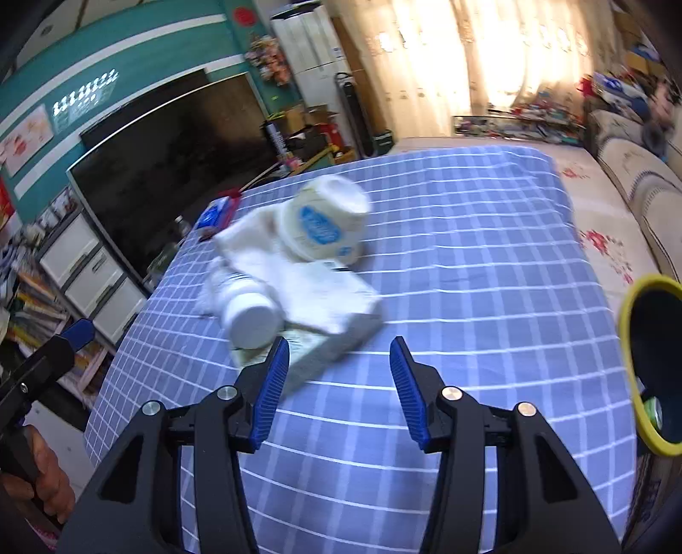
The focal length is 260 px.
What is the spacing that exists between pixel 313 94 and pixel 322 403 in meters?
2.641

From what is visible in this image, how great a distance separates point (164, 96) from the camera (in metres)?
1.146

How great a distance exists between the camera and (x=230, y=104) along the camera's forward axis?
148.7cm

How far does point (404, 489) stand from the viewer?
113 millimetres

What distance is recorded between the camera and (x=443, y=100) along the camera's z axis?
2001 millimetres

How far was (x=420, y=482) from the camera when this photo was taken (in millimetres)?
114

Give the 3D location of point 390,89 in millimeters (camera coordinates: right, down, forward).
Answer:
(539, -1966, 2165)

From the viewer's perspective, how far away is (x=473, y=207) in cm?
27.1

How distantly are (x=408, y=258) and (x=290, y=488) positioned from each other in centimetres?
22.1

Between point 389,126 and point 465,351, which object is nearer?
point 465,351

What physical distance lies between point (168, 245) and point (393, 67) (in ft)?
8.446

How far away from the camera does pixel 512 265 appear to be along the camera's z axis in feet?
0.648

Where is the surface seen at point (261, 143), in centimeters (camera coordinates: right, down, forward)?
(-61.1, -107.3, 182.0)

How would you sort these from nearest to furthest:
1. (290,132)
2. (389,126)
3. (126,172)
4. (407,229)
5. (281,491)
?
(281,491), (407,229), (126,172), (290,132), (389,126)

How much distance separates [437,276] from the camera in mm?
219

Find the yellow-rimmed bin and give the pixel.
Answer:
(640, 362)

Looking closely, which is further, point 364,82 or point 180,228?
point 364,82

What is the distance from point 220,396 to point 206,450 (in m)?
0.025
